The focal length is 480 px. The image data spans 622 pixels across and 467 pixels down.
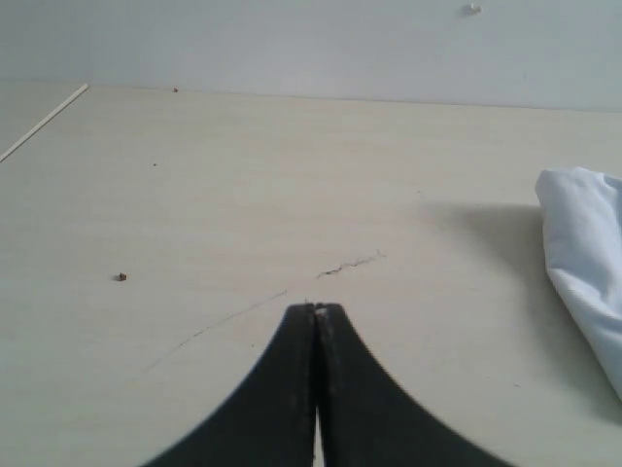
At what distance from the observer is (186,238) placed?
414 millimetres

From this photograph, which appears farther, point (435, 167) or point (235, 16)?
point (235, 16)

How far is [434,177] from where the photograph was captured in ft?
1.658

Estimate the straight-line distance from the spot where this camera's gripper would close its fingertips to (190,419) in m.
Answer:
0.197

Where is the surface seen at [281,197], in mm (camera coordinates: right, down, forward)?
(-27, -14, 470)

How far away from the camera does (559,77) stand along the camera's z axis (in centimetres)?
63.6

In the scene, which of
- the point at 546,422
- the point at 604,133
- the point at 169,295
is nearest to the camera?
the point at 546,422

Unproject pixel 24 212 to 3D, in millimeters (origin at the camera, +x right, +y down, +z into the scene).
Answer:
(-259, 1, 440)

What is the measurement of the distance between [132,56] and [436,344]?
55.1 centimetres

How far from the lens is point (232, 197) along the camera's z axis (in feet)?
1.530

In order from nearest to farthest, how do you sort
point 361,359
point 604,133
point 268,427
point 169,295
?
1. point 268,427
2. point 361,359
3. point 169,295
4. point 604,133

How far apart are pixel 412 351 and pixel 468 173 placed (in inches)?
10.07

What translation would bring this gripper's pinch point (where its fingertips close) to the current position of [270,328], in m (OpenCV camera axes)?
(-0.029, 0.050, 0.217)

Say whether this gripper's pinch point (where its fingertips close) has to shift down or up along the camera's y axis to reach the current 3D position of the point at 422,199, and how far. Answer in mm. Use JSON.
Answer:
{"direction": "up", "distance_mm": 43}

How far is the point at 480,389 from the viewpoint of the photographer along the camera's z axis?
0.301 m

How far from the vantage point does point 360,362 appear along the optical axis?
87 millimetres

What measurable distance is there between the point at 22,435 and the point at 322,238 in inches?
9.78

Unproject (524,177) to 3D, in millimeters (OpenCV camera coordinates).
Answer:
(227, -36, 509)

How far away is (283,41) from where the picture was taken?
24.71 inches

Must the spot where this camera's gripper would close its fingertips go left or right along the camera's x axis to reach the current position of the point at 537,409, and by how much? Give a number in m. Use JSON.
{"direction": "right", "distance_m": 0.136}

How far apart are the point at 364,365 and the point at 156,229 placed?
0.368 metres

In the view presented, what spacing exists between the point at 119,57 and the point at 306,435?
687 mm

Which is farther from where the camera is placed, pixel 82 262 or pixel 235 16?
pixel 235 16

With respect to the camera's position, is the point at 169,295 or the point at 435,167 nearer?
the point at 169,295

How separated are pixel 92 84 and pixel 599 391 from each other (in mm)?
686

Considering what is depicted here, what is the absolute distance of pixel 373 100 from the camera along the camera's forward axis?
0.671 m

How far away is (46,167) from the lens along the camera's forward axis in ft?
1.653
